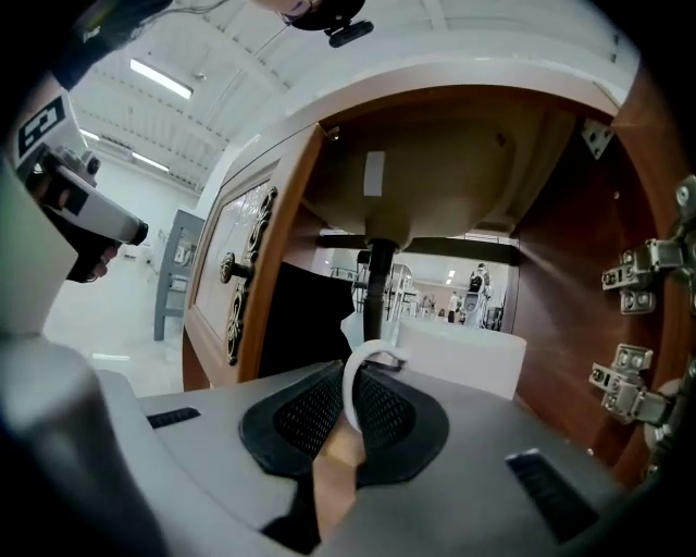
From where this photo was taken, how far away is the point at (206, 208), in meters? A rough figure will do.
The depth of the point at (206, 208) is 2.1 m.

